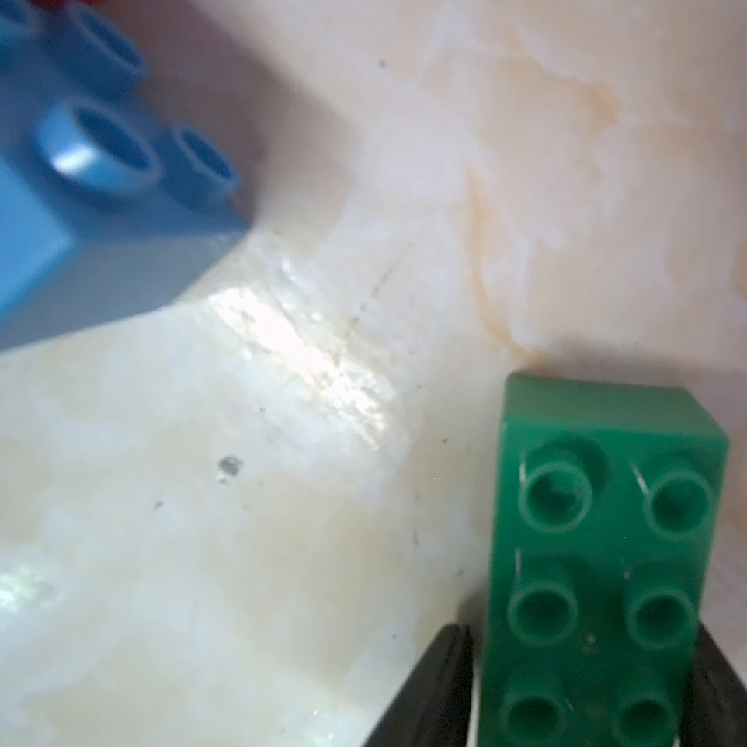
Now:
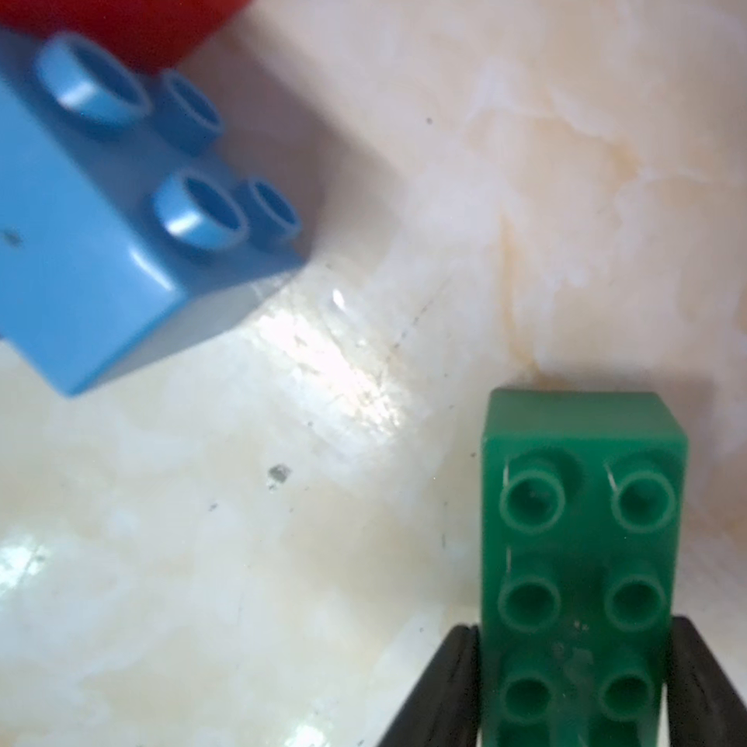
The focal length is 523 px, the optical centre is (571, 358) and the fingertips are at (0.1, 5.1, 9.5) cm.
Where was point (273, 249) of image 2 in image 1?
[206, 208]
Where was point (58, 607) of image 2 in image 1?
out of view
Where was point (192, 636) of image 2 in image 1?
[142, 648]
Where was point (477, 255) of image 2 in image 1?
[442, 216]
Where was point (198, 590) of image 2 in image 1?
[146, 597]
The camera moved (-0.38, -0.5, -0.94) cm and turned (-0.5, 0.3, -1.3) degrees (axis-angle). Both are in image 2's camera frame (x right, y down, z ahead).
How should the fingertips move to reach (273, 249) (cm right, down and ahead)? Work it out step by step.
Same point in image 1: (206, 208)
Lens distortion: small
Corrected for the turn = (206, 208) rotated by (0.5, -0.3, 1.3) degrees = (205, 194)
Shift in x = 205 - 273 = -68 px
Pixels from centre = 205 - 571 = -366 px
Depth = (focal length * move right - pixels from centre * move ahead) / shift = (523 * (-0.38) - (-366) * (-0.94)) / (-68) = (-198.74 - 344.04) / (-68) = -542.78 / (-68) = 8.0 cm
Right of the camera: about -4.5 cm
Down from the camera: about -1.5 cm
From the fingertips = (right, down, depth) - fingertips = (-4.5, -1.5, 8.0) - (0.1, 5.1, 9.5) = (-4.6, -6.6, -1.5) cm
Would the fingertips close on that exact spot? no
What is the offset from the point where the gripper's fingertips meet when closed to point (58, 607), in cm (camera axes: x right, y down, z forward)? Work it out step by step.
Same point in image 1: out of view, so can't triangulate
Depth by eye: about 9.8 cm
Right of the camera: about -9.6 cm
Down from the camera: about 4.4 cm
From the fingertips = (right, down, depth) - fingertips = (-9.6, 4.4, 9.8) - (0.1, 5.1, 9.5) = (-9.7, -0.7, 0.3) cm
Would the fingertips close on that exact spot? no
